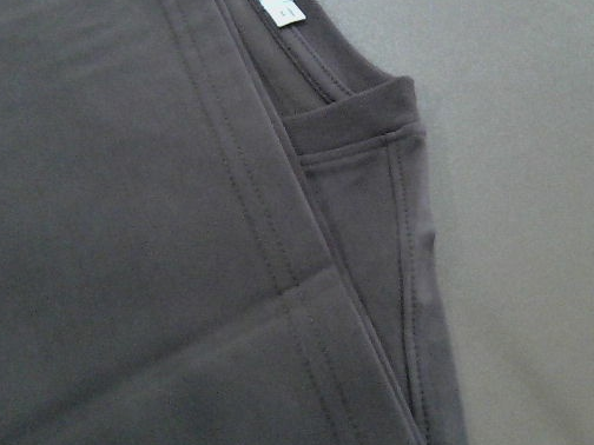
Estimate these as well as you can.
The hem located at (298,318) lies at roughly 17.5 cm from the camera.
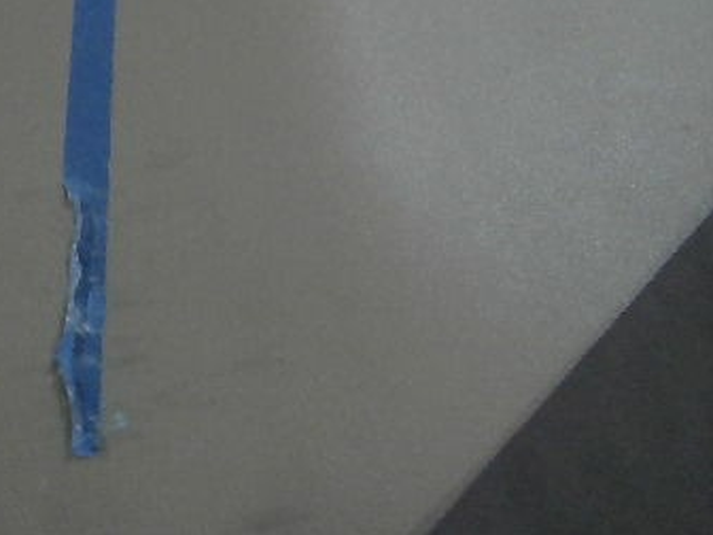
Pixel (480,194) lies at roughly 22.0 cm from the camera.
